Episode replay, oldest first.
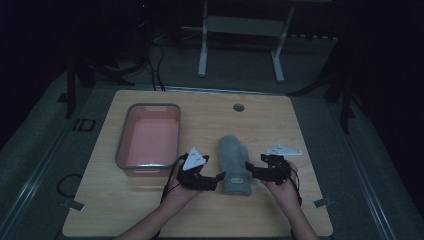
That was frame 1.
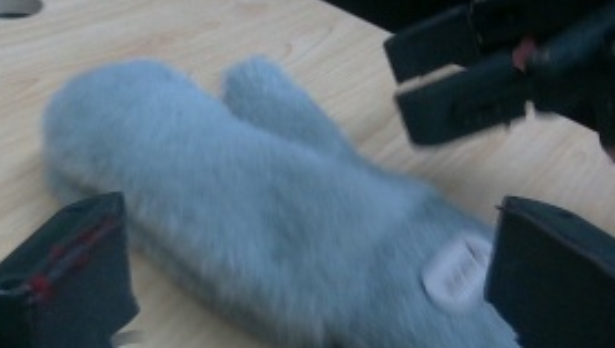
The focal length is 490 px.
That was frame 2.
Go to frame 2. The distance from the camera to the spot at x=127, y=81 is 19.7 cm.
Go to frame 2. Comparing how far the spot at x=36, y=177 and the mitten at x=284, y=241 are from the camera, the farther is the spot at x=36, y=177.
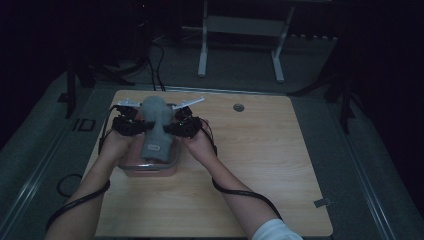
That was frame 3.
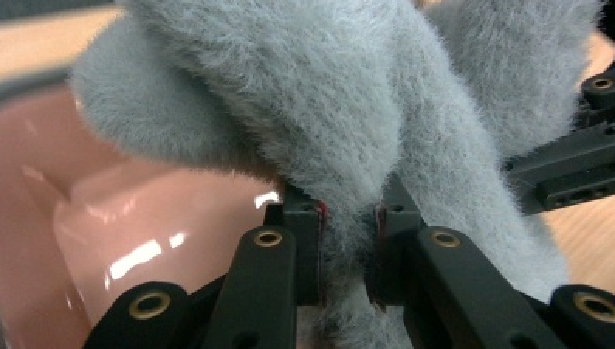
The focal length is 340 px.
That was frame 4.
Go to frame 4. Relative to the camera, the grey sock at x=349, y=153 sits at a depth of 7.8 cm.
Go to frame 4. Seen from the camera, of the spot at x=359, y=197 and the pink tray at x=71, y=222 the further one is the pink tray at x=71, y=222.
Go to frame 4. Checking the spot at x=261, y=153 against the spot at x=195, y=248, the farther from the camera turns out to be the spot at x=195, y=248.
